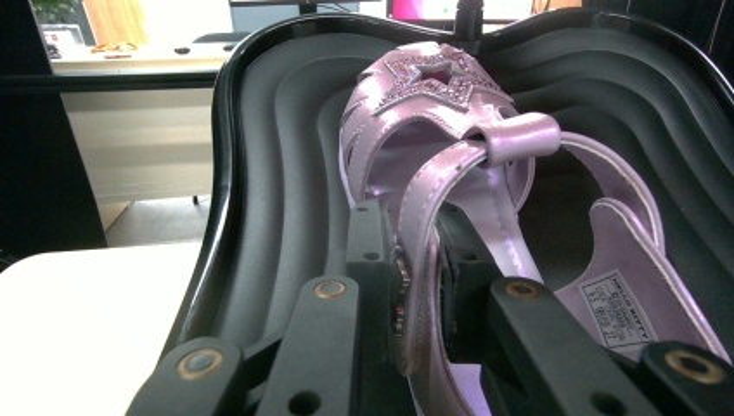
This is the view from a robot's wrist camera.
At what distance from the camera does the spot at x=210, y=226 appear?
The range from the camera to the spot at x=210, y=226 is 153 millimeters.
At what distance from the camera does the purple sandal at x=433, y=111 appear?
The range from the camera to the purple sandal at x=433, y=111 is 114 millimeters.
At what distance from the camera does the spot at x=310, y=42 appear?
The range from the camera to the spot at x=310, y=42 is 223 millimeters.
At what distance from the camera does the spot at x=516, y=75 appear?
The range from the camera to the spot at x=516, y=75 is 220 millimeters.
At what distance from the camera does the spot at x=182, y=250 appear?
The range from the camera to the spot at x=182, y=250 is 396 millimeters.
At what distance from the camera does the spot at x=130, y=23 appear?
The range from the camera to the spot at x=130, y=23 is 1574 millimeters.
